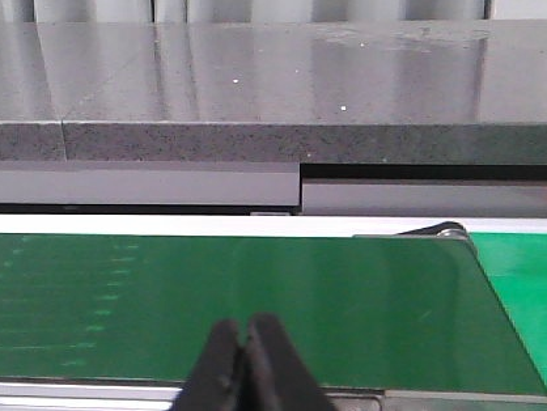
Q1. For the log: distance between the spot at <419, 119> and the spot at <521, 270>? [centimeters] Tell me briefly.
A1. Close to 16.0 centimeters.

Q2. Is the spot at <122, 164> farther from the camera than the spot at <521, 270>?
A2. yes

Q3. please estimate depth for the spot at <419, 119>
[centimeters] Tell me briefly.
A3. Depth: 59.0 centimeters.

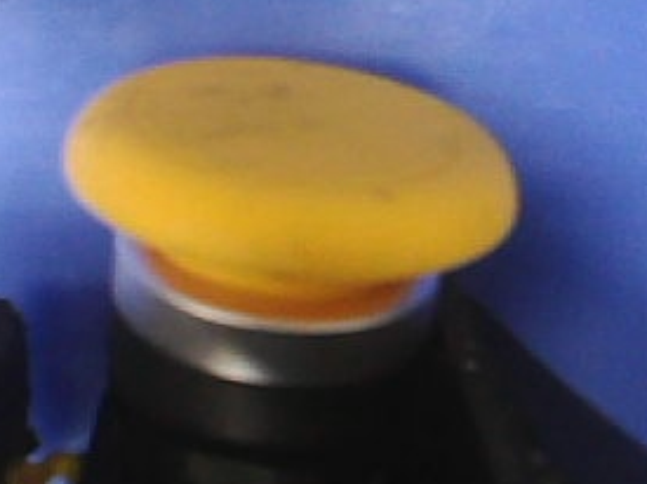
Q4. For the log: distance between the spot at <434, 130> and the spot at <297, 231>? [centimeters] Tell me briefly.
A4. Close to 2.1 centimeters.

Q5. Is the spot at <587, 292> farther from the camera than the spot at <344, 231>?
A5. yes

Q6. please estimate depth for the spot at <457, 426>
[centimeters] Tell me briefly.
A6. Depth: 10.4 centimeters.

